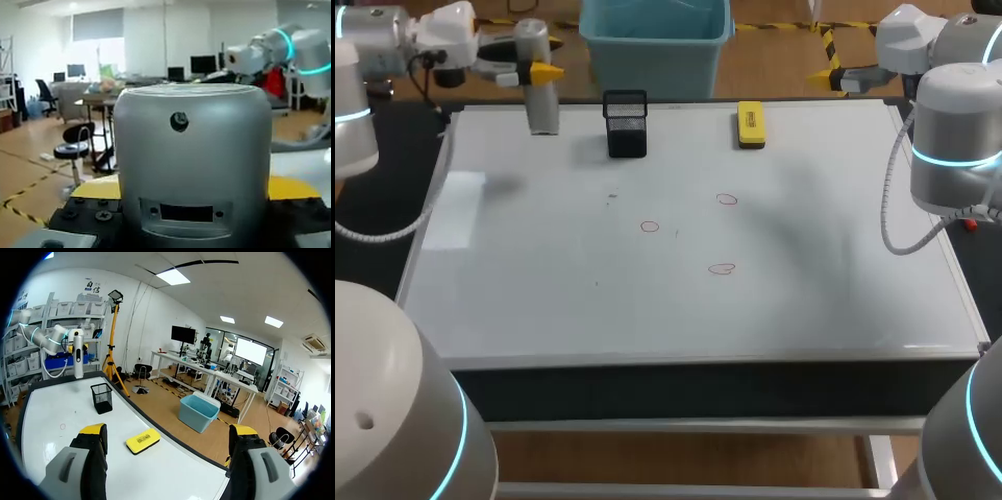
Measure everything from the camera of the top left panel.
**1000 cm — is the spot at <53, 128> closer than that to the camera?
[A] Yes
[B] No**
A

